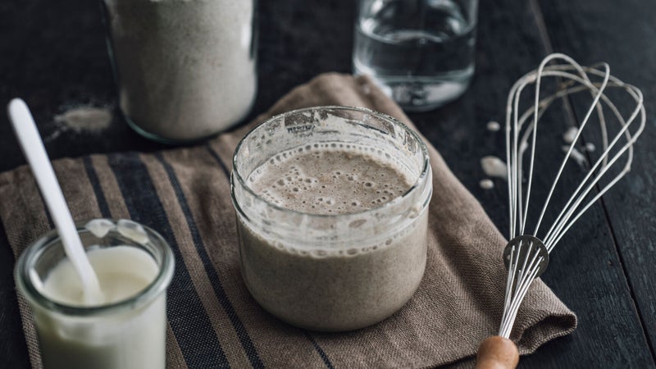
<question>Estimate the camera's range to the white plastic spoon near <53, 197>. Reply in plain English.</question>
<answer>The camera is separated from the white plastic spoon near <53, 197> by 567 millimeters.</answer>
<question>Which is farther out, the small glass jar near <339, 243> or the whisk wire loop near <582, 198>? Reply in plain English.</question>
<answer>Between the whisk wire loop near <582, 198> and the small glass jar near <339, 243>, the one that lies farther from the camera is the whisk wire loop.</answer>
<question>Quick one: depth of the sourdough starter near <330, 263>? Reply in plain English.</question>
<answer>The sourdough starter near <330, 263> sits 613 millimeters from the camera.</answer>
